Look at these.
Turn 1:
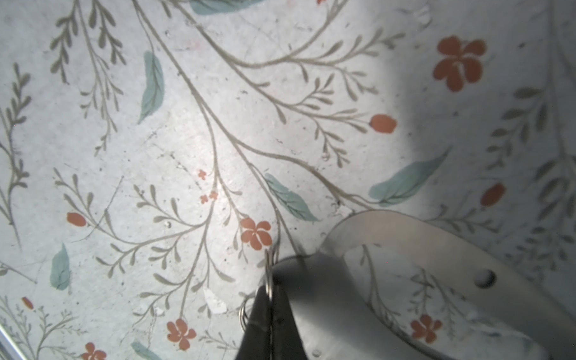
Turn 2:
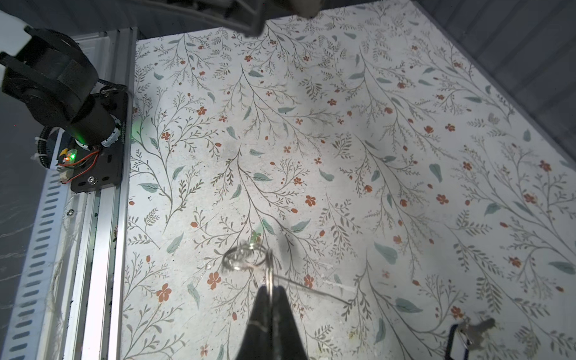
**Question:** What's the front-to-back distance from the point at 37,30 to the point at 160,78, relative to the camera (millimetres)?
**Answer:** 195

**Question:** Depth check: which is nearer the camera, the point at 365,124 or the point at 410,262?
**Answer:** point at 410,262

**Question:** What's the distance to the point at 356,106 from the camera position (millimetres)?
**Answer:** 418

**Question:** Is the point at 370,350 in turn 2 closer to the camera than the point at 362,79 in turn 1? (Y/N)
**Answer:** N

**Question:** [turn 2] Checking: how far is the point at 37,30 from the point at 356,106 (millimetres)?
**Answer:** 468

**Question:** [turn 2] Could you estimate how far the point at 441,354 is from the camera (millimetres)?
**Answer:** 262

